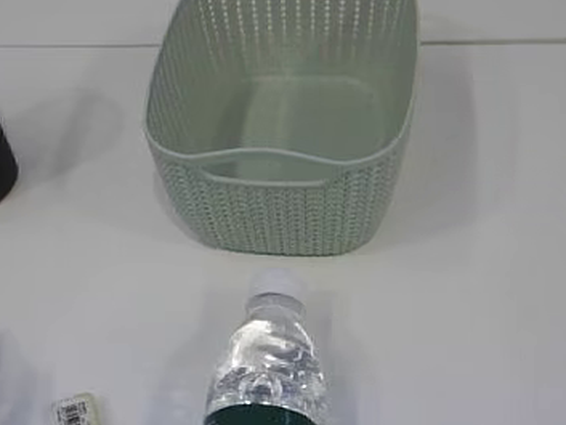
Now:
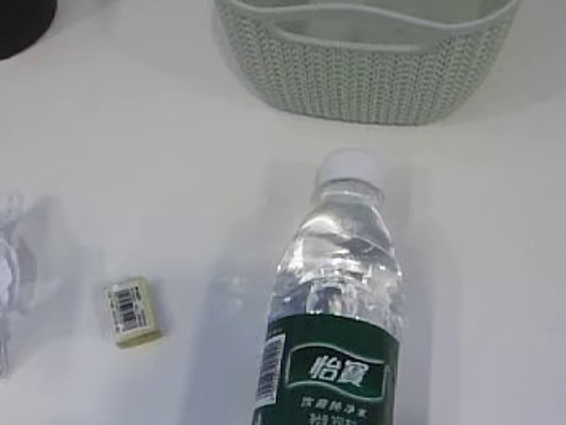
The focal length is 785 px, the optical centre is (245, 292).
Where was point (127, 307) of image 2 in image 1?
[74, 420]
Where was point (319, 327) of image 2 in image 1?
[249, 416]
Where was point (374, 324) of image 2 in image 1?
[299, 412]
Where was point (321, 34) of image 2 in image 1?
[241, 175]
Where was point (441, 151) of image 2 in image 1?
[356, 276]
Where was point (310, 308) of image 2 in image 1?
[240, 401]
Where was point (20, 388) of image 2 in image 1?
out of view
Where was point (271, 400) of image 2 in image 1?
out of view
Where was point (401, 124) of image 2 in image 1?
[320, 254]
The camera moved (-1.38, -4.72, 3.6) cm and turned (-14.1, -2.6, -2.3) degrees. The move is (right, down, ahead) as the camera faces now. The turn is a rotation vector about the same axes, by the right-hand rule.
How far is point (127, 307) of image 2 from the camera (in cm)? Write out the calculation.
Match in image 1: (74, 420)
Lens distortion: small
Corrected for the turn = (74, 420) rotated by (14.1, 2.6, 2.3) degrees = (111, 219)
Parallax in y = 219 − 307 = -88 px
Pixels from centre = 219 − 292 = -73 px
Depth = (focal length × move down − pixels from centre × move ahead) ÷ parallax = (785 × (-4.72) − (-73) × 3.6) ÷ (-88) = (-3705.2 − (-262.8)) ÷ (-88) = -3442.4 ÷ (-88) = 39.1 cm
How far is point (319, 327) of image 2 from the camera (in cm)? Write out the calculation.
Match in image 1: (249, 416)
Lens distortion: small
Corrected for the turn = (249, 416) rotated by (14.1, 2.6, 2.3) degrees = (284, 222)
Parallax in y = 222 − 327 = -105 px
Pixels from centre = 222 − 292 = -70 px
Depth = (focal length × move down − pixels from centre × move ahead) ÷ parallax = (785 × (-4.72) − (-70) × 3.6) ÷ (-105) = (-3705.2 − (-252)) ÷ (-105) = -3453.2 ÷ (-105) = 32.9 cm
